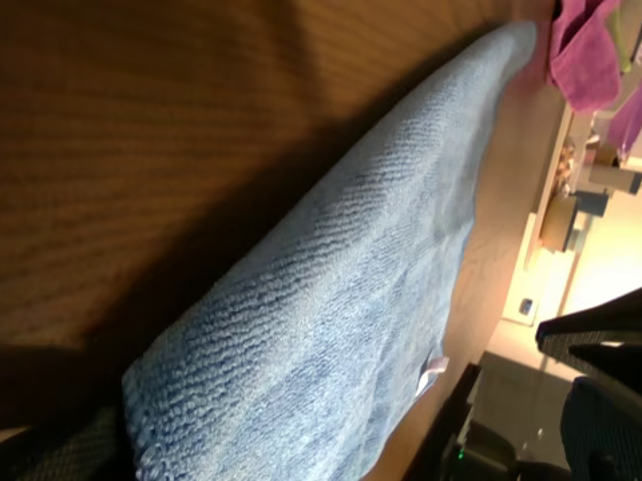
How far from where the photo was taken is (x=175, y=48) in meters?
0.081

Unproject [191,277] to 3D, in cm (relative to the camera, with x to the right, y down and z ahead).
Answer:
(-2.9, 0.8, 10.1)

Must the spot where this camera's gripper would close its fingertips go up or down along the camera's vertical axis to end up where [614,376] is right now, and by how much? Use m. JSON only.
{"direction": "down", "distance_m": 0.041}

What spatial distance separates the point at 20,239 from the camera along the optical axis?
2.70 inches

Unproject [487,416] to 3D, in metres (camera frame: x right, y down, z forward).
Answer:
(1.235, 1.306, 3.111)

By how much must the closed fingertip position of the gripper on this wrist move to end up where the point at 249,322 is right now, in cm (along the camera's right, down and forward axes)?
(-2.3, -1.5, 0.4)

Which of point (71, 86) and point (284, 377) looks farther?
point (284, 377)

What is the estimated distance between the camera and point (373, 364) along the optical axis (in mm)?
203

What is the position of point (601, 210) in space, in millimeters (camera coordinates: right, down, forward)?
(1039, -112, 1518)

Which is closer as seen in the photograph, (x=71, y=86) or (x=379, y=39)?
(x=71, y=86)

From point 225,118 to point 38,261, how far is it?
0.045 metres

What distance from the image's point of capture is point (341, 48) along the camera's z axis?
0.416 ft

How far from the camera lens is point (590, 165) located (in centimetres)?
161.2

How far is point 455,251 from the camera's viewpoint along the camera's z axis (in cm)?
30.9

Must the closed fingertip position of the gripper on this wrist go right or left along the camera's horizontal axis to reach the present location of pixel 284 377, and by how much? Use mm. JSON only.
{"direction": "left", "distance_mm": 19}

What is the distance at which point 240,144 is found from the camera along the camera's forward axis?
0.102 m

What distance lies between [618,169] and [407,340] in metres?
1.725

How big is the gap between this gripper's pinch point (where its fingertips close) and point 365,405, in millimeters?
132

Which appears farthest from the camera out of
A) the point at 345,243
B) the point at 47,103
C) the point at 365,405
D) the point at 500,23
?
the point at 500,23

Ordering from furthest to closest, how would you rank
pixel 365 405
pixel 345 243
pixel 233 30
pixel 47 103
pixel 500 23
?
1. pixel 500 23
2. pixel 365 405
3. pixel 345 243
4. pixel 233 30
5. pixel 47 103

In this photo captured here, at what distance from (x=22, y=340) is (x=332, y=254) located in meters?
0.071

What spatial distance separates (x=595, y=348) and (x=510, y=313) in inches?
136.78

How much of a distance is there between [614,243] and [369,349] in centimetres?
346.9

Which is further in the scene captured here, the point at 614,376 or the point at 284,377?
the point at 614,376

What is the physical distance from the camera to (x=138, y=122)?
79 mm

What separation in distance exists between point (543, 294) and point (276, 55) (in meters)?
3.623

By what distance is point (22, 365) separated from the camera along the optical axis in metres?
0.074
